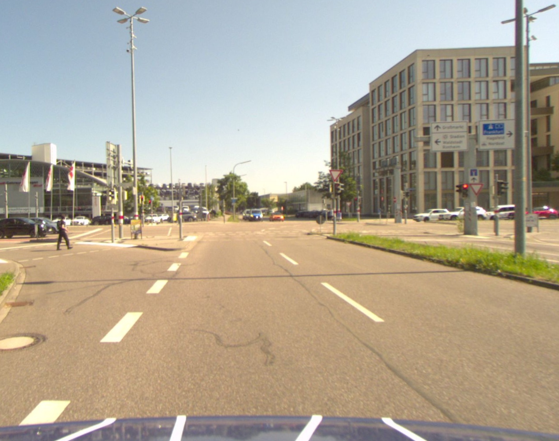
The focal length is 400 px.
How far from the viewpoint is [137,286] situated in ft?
29.4

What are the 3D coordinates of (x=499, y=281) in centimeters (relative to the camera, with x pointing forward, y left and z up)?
(954, -424, -123)

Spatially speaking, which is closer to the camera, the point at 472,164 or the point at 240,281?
the point at 240,281

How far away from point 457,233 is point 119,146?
2421 centimetres

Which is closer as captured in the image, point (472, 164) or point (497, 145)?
point (497, 145)

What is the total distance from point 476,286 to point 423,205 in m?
63.8

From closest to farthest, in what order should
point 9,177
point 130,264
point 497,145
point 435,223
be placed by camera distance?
point 130,264 → point 497,145 → point 435,223 → point 9,177

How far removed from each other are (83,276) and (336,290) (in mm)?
6705

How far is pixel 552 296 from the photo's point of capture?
815cm

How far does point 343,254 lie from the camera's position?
615 inches

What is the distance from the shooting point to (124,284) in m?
9.07

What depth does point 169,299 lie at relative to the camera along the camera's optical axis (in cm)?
766

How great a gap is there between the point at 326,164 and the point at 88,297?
2598 inches

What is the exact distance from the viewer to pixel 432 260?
1242 centimetres

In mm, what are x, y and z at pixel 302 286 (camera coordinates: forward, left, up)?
(9341, -385, -1463)

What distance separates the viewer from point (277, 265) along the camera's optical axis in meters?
12.7

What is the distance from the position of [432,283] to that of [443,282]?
22cm

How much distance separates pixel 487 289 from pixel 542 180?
260ft

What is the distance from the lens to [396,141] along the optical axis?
257 feet

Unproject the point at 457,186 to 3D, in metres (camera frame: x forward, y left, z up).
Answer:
(71.65, -26.38, 5.42)

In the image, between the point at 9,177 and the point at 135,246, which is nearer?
the point at 135,246

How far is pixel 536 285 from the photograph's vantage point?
8.89m

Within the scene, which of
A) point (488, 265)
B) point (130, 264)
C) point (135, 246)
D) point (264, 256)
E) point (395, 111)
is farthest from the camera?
point (395, 111)
